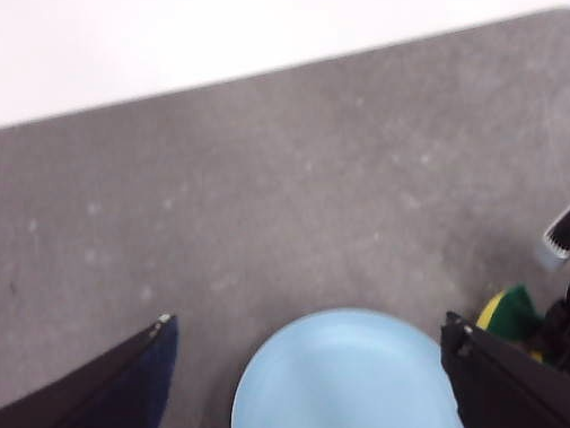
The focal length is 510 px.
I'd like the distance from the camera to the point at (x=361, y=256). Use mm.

I'd say 569 millimetres.

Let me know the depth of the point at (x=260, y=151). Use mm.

It's 695 millimetres away.

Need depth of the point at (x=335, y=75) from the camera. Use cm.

That's 84.2 centimetres.

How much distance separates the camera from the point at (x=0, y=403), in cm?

Its depth is about 45.0 centimetres.

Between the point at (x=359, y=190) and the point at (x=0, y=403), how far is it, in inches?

~17.2 inches

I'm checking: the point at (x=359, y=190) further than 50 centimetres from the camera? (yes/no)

Yes.

